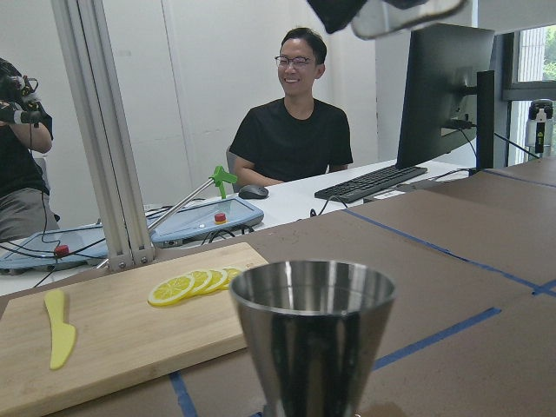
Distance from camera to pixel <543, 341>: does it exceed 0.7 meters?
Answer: no
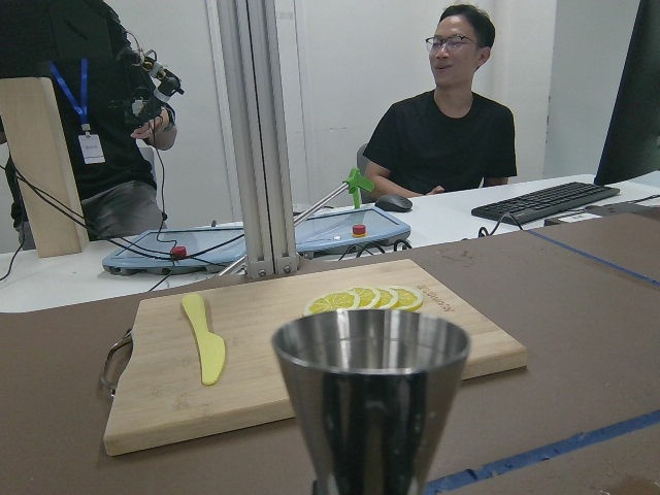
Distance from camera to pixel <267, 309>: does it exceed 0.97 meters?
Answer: no
